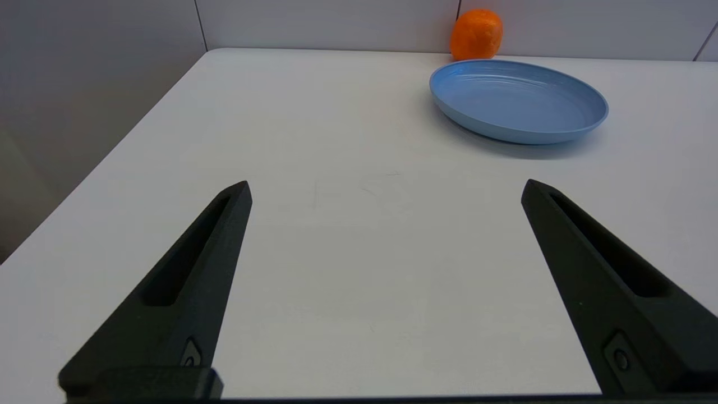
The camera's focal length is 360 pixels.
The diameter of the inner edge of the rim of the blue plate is 7 in.
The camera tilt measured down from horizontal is 41°.
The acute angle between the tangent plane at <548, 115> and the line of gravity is 89°.
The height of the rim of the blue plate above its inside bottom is 1 in.
